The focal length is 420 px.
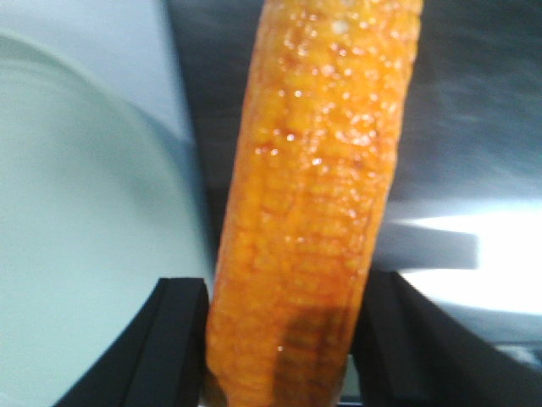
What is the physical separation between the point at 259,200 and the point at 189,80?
9.8cm

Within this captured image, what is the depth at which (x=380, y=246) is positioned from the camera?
0.162m

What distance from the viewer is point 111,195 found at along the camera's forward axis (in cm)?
19.2

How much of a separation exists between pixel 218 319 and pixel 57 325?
0.489 feet

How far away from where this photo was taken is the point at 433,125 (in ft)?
0.487

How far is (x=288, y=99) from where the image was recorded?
0.090m

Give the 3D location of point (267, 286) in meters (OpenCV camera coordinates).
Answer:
(0.000, 0.020, 0.093)

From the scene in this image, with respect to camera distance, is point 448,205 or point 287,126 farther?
point 448,205

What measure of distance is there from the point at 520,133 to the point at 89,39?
172 mm

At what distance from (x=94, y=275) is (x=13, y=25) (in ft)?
0.378

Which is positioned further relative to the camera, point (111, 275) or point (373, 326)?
point (111, 275)

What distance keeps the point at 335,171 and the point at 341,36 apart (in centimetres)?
2.8

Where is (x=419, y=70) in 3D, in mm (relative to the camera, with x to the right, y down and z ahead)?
(52, -43, 146)

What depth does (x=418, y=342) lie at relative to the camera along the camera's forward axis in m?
0.092

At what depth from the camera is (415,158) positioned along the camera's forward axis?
15.2 cm

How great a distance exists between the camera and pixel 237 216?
96 millimetres

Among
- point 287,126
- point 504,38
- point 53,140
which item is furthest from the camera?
point 53,140

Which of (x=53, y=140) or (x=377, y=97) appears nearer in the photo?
(x=377, y=97)

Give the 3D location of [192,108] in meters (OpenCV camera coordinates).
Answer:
(-0.032, -0.035, 0.174)

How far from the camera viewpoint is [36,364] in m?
0.213

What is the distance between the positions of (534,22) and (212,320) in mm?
135

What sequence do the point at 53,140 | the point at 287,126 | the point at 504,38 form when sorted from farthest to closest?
the point at 53,140 → the point at 504,38 → the point at 287,126

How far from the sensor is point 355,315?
98 mm
